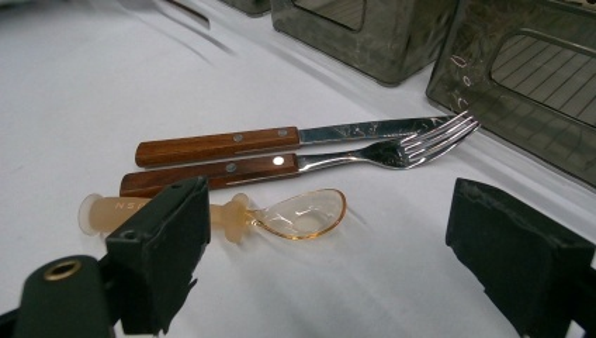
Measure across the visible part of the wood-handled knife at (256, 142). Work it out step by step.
Physical size ≈ 18.8 cm
Edge pixels: (135, 155), (442, 123)
Size in pixels = √((442 − 135)² + (155 − 123)²) = 309 px
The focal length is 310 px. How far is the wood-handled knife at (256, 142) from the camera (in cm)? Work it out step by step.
Depth = focal length × physical size / size in pixels = 310 × 18.8 / 309 = 18.9 cm
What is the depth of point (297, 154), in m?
0.186
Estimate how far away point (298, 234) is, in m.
0.149
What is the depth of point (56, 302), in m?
0.051
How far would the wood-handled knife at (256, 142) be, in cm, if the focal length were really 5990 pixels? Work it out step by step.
Depth = focal length × physical size / size in pixels = 5990 × 18.8 / 309 = 364.4 cm
